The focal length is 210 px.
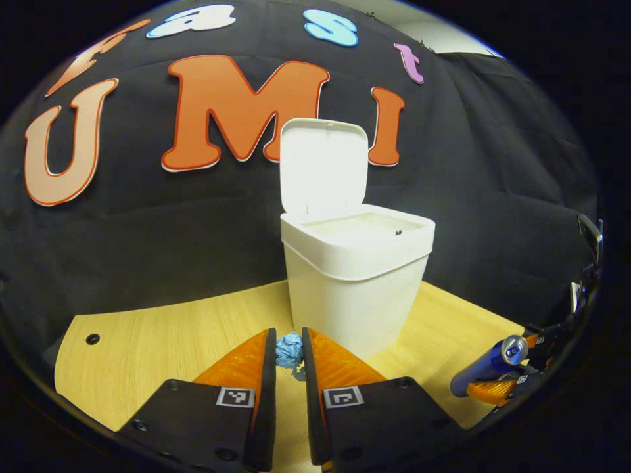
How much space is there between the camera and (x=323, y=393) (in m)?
0.067

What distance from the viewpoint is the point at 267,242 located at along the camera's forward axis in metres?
0.520

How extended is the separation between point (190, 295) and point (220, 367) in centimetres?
47.8

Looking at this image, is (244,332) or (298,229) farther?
(244,332)

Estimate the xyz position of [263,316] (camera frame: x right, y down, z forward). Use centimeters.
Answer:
(-12.0, 22.1, 46.2)

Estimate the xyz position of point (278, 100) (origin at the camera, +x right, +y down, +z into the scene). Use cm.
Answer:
(-6.8, -33.5, 36.3)

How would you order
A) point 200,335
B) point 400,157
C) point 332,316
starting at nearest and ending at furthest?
1. point 332,316
2. point 200,335
3. point 400,157

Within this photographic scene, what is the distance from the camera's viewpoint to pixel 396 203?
70.6 cm

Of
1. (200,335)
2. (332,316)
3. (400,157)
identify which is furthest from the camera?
(400,157)

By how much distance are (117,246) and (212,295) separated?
29.4 cm

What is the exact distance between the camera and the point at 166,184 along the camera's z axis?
32.6cm

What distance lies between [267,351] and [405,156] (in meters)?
0.758

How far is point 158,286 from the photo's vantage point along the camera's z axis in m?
0.394

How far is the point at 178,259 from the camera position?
0.403 metres

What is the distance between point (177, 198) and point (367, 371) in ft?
1.437

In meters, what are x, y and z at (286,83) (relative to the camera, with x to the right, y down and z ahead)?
(-0.050, -0.391, 0.349)

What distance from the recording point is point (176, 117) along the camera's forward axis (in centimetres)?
27.3

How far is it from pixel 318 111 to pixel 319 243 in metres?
0.403

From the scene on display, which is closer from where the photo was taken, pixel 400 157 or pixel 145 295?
pixel 145 295

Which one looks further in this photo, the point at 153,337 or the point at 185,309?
the point at 185,309

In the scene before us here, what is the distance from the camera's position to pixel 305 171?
37.4 cm

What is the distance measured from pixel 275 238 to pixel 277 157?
226 millimetres

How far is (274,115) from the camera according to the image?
376mm
